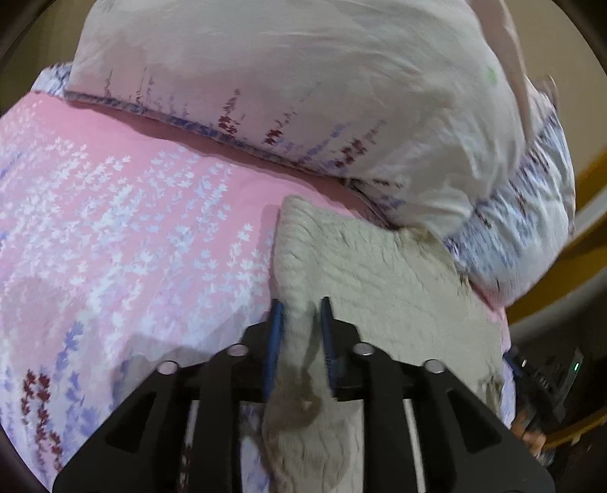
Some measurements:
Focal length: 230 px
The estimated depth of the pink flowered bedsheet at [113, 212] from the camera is 111 millimetres.
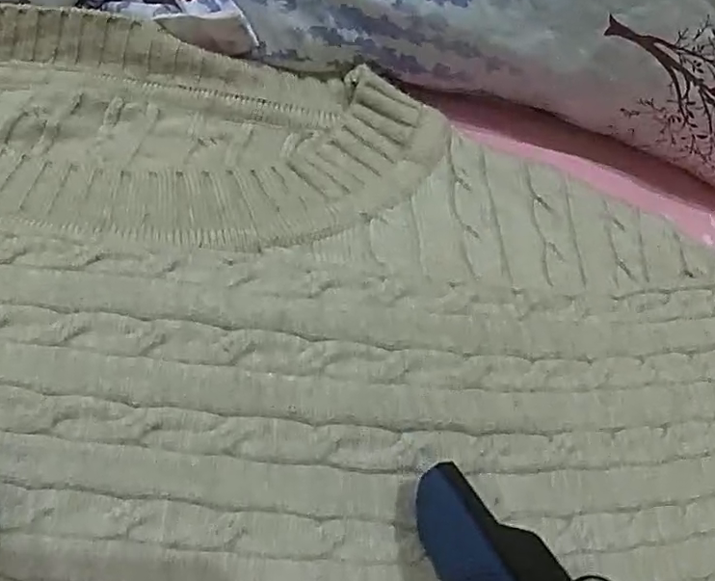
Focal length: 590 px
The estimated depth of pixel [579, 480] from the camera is 139 millimetres.
